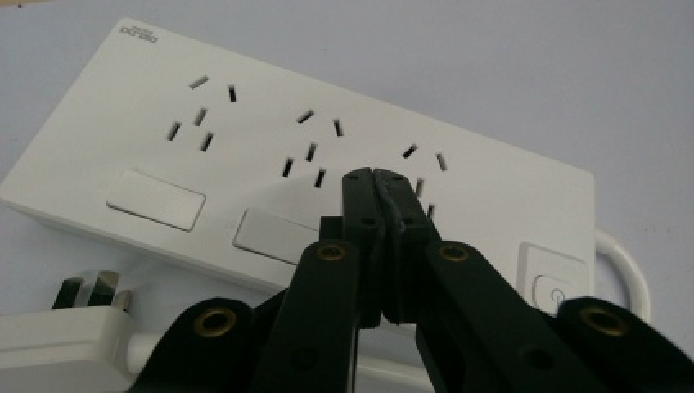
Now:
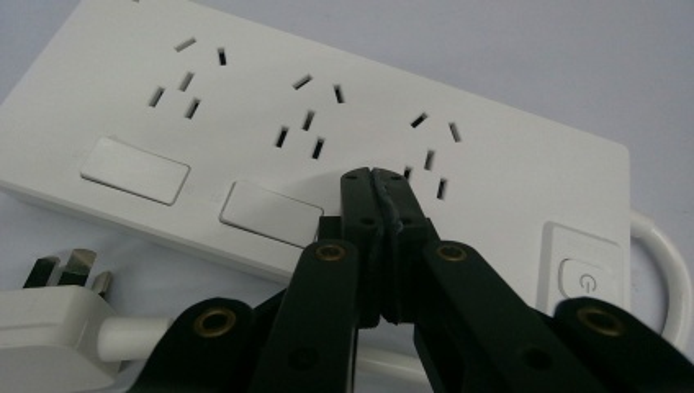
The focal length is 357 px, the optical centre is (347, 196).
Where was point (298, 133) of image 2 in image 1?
[302, 164]
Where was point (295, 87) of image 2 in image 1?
[298, 121]
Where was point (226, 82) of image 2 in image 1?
[236, 117]
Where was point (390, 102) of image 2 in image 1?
[384, 135]
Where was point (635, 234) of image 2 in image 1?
[602, 251]
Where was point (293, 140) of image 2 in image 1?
[298, 170]
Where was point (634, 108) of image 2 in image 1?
[601, 135]
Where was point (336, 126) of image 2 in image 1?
[336, 157]
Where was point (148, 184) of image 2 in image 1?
[168, 212]
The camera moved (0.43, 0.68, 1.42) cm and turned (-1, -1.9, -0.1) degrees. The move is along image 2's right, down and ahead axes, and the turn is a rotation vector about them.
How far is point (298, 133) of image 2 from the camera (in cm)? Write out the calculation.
In image 1: (302, 164)
Lens distortion: small
Corrected for the turn = (302, 164) rotated by (1, 1.9, 0.1) degrees = (314, 158)
Parallax in y = 158 - 133 = 25 px
Pixels from centre = 158 - 196 = -38 px
Depth = (focal length * move down - pixels from centre * move ahead) / parallax = (357 * 0.68 - (-38) * 1.42) / 25 = (242.76 - (-53.96)) / 25 = 296.72 / 25 = 11.9 cm
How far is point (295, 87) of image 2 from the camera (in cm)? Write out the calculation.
In image 1: (298, 121)
Lens distortion: small
Corrected for the turn = (298, 121) rotated by (1, 1.9, 0.1) degrees = (310, 115)
Parallax in y = 115 - 87 = 28 px
Pixels from centre = 115 - 196 = -81 px
Depth = (focal length * move down - pixels from centre * move ahead) / parallax = (357 * 0.68 - (-81) * 1.42) / 28 = (242.76 - (-115.02)) / 28 = 357.78 / 28 = 12.8 cm
